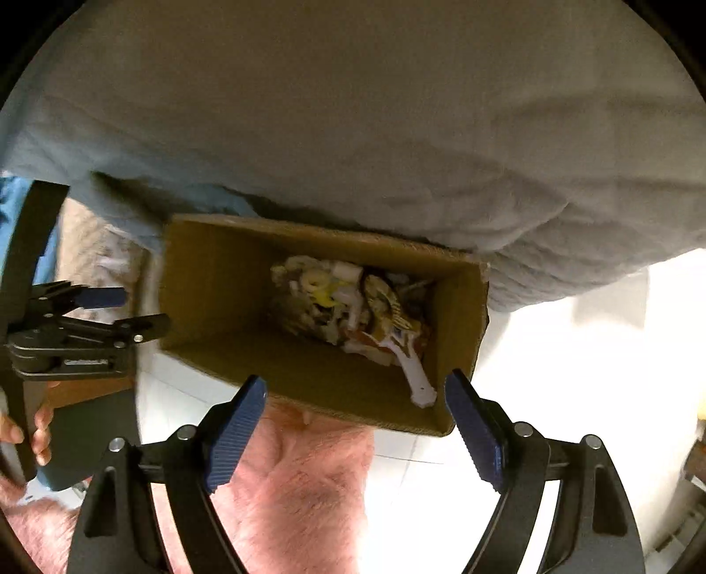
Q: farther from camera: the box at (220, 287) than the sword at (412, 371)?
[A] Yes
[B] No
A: [A] Yes
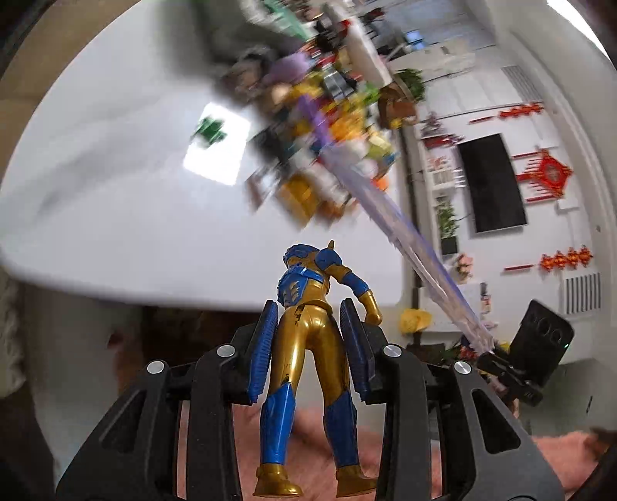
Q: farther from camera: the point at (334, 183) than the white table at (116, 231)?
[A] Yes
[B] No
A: [A] Yes
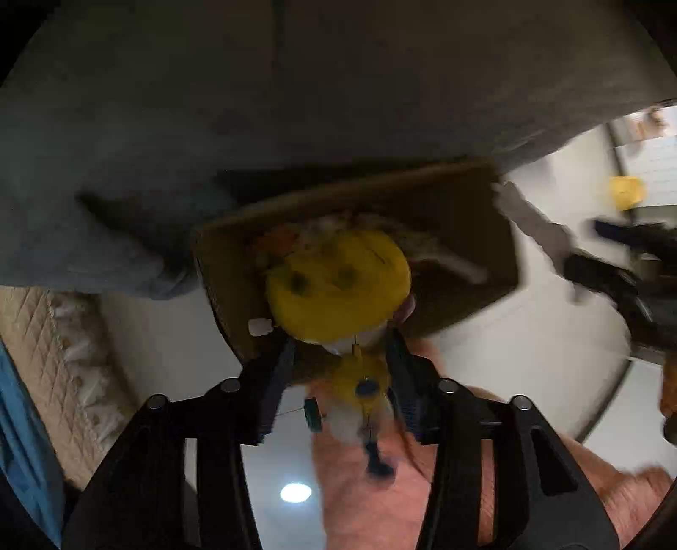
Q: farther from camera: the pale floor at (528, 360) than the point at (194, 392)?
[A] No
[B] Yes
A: [B] Yes
